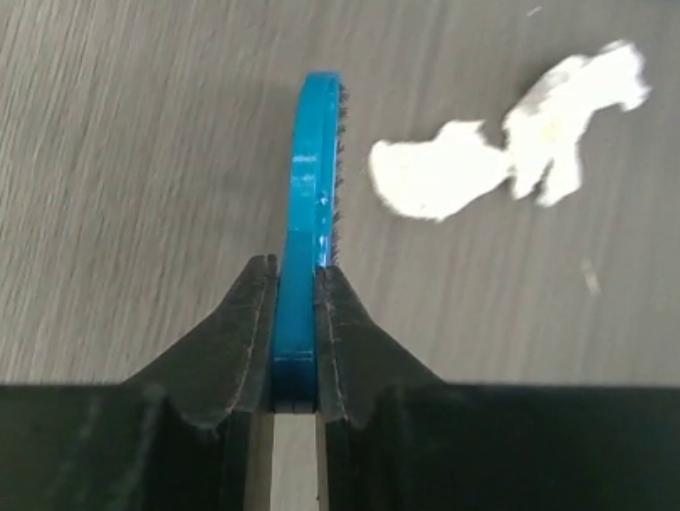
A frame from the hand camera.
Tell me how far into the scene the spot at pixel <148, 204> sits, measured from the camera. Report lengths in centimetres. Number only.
27.3
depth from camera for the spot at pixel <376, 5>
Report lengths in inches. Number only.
12.1
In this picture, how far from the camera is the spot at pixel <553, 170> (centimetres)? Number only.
36.6
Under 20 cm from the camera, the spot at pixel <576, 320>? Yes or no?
No.
